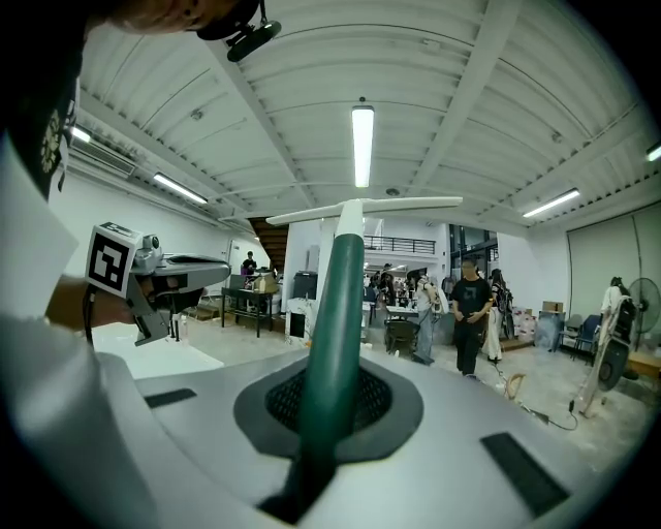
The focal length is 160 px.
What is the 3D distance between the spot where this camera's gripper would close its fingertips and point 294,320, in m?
2.684

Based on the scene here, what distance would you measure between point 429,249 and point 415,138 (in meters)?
5.848

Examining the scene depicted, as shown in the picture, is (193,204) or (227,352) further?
(193,204)

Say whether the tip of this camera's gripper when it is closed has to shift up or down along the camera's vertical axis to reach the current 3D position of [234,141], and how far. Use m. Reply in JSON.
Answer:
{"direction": "up", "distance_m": 1.652}

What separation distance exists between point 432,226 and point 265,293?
22.845ft

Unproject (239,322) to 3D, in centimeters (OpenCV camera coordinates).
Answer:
(-210.1, 129.7, 311.8)

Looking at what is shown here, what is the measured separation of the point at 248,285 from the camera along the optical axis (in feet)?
10.310

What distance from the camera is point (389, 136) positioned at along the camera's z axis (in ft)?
4.576

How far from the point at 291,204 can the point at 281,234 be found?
1067mm

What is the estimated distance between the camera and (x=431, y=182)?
2051mm

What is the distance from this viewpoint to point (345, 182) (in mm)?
2348

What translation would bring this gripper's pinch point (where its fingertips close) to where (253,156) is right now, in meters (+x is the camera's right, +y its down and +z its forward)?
(-1.110, -1.617, 1.715)

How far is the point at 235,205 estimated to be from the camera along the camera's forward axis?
2994 mm

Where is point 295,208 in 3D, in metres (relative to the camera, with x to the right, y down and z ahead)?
(-0.776, -1.249, 3.212)

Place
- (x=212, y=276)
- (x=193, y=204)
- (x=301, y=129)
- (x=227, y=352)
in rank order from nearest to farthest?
1. (x=212, y=276)
2. (x=301, y=129)
3. (x=227, y=352)
4. (x=193, y=204)

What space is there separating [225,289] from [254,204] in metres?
2.045

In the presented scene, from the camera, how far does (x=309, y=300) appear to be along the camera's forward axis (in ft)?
9.125

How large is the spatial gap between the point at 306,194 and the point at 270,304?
226.6 cm

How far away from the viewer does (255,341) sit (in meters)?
2.403

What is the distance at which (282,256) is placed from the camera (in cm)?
469.4

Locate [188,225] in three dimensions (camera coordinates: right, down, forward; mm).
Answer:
(-3869, -1083, 3262)

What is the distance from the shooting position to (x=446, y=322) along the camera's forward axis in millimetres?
2692

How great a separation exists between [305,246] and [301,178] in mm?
2044

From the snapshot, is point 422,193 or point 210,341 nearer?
point 210,341

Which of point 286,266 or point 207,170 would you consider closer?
point 207,170

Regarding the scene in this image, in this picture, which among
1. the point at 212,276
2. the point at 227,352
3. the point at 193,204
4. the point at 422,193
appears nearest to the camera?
the point at 212,276

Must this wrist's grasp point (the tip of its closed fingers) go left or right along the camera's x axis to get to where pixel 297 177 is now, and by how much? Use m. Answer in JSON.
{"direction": "left", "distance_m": 0.514}
